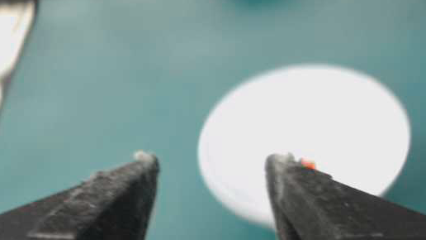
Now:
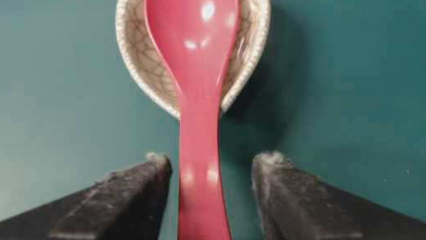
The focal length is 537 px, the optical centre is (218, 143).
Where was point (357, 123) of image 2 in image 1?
out of view
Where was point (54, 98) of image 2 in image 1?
out of view
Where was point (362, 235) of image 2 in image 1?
on the gripper
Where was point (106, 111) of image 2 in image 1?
out of view
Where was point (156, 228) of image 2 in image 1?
on the gripper
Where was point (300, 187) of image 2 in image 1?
on the gripper
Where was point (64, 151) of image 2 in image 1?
out of view
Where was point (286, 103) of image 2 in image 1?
out of view
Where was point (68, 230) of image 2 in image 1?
on the gripper
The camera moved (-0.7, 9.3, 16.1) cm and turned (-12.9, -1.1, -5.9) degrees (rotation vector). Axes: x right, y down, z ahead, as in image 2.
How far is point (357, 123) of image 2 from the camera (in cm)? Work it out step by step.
Match in image 1: out of view, so can't triangulate
Depth ≈ 20.8 cm
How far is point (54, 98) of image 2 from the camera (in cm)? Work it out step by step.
Match in image 1: out of view, so can't triangulate
Depth ≈ 24.0 cm
